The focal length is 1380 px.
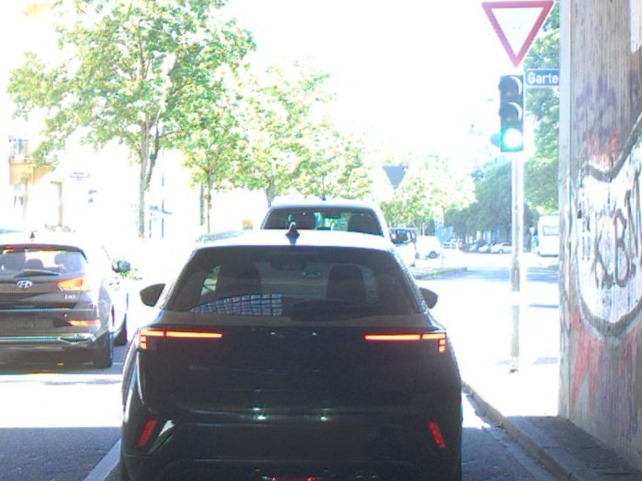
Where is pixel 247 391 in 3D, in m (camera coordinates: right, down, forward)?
(-0.35, 0.68, 6.52)

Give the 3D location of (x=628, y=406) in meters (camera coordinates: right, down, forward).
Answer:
(2.08, 1.07, 9.33)

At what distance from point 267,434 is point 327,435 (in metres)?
0.28

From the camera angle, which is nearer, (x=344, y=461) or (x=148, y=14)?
(x=344, y=461)

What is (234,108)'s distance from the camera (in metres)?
53.1

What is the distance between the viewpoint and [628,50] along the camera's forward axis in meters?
9.35

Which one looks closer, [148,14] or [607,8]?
[607,8]

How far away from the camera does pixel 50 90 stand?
5124cm

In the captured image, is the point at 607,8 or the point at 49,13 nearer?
the point at 607,8

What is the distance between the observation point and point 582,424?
1073 cm

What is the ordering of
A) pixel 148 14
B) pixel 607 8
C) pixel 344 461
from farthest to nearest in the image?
pixel 148 14, pixel 607 8, pixel 344 461

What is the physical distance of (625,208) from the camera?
946 cm

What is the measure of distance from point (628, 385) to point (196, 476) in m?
3.91

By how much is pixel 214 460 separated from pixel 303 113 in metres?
66.6

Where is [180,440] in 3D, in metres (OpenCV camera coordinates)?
(-0.67, 0.91, 6.59)

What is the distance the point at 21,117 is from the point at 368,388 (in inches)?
1815

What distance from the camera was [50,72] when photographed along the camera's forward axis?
5222 cm

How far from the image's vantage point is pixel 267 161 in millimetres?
65405

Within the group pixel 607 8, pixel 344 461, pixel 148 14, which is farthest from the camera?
pixel 148 14

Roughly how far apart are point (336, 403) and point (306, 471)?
13.1 inches

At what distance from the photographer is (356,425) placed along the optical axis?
6.48 m

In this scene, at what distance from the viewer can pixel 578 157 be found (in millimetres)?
10999

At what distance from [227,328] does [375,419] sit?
31.9 inches
